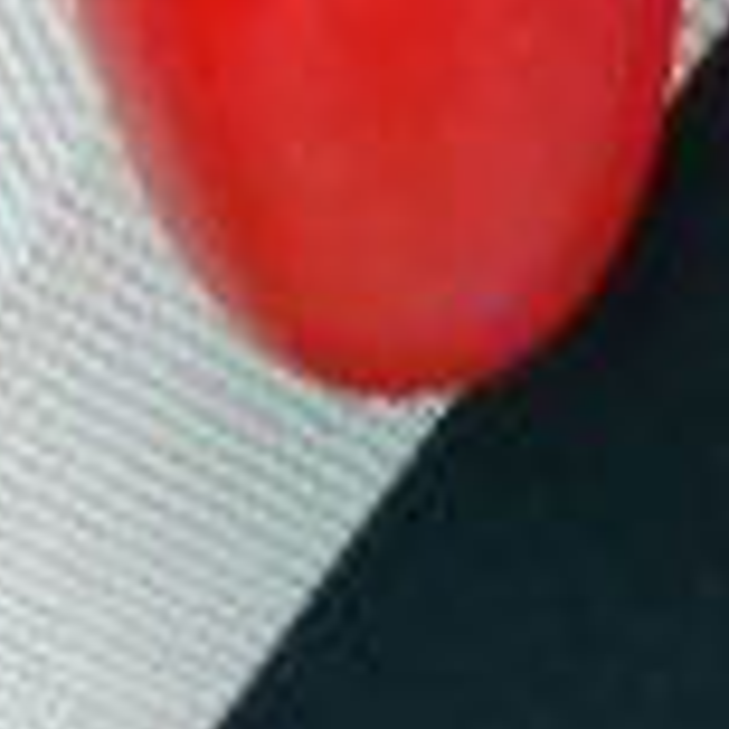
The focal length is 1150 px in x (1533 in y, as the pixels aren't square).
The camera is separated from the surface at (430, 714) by 14.4 centimetres.
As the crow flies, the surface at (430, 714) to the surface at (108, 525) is 4.3 centimetres.
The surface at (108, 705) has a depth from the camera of 15.0 centimetres.
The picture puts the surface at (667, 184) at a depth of 11.6 centimetres.
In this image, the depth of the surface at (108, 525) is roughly 14.0 centimetres.
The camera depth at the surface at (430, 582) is 13.7 centimetres.
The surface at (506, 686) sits 14.0 centimetres from the camera.
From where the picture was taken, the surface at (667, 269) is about 11.9 centimetres away.
